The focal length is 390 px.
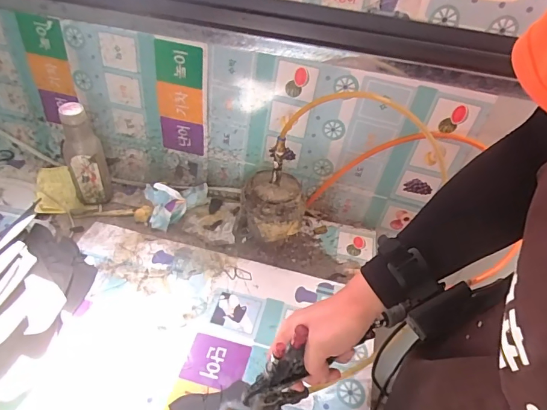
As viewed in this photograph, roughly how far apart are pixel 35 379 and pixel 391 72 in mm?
670

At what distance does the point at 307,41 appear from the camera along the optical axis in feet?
1.98

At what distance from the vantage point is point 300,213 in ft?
2.24

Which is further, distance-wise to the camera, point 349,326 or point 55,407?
point 55,407

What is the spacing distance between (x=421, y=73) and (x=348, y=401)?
49.5cm

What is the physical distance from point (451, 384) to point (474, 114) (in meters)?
0.44

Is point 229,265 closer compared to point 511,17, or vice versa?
point 511,17

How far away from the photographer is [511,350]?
0.24 m

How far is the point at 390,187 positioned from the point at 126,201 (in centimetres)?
53.3

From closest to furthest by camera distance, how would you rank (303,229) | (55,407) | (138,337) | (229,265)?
(55,407), (138,337), (229,265), (303,229)

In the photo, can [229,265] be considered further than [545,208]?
Yes

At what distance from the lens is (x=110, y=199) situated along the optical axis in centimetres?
79.6

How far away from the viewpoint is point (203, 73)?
67.9 cm

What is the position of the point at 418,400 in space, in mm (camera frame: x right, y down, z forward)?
(140, 189, 374)

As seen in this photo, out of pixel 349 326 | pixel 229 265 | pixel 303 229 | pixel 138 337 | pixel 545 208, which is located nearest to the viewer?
pixel 545 208

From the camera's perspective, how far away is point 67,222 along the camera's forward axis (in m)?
0.74

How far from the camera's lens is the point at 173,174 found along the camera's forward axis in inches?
32.74

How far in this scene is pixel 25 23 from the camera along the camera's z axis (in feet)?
2.33

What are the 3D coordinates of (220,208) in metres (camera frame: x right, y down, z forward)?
(-0.111, 0.008, 0.807)

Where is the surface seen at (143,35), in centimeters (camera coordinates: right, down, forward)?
(-22.4, -29.3, 66.9)

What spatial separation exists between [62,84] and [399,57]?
0.64m

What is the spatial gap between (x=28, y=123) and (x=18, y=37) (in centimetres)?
20.2

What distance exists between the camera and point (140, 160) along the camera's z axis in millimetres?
833
